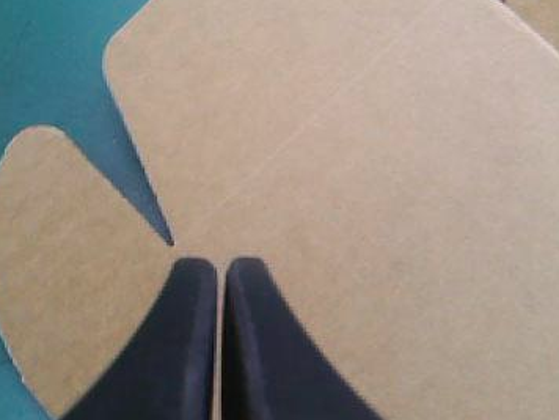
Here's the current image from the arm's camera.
Prompt: Which is closer: the point at <317, 411>, the point at <226, 316>?
Response: Looks like the point at <317, 411>.

Prompt: The point at <193, 411> or the point at <69, 46>: which one is nearer the camera?
Response: The point at <193, 411> is closer to the camera.

Prompt: What distance is there between the point at <193, 411> and the point at <69, 46>?
Response: About 0.376m.

